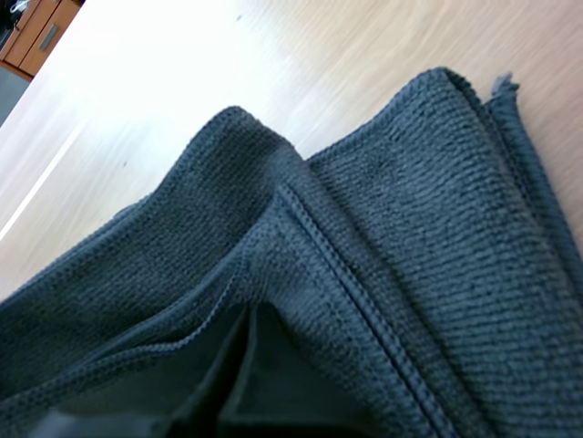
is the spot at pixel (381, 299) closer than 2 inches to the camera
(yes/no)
No
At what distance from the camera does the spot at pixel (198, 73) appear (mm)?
The distance from the camera to the spot at pixel (198, 73) is 205 millimeters.
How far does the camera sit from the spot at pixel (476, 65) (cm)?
Looking through the camera, the spot at pixel (476, 65) is about 10.9 centimeters away.
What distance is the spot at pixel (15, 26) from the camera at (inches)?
The distance from the camera to the spot at pixel (15, 26) is 61.9 inches.
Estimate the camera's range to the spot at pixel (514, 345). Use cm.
The estimated depth of the spot at pixel (514, 345) from the camera is 7.6 centimeters.
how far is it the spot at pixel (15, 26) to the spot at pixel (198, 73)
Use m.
Measured point to point, the spot at pixel (15, 26) and the spot at pixel (198, 73) are 1.980 meters apart.
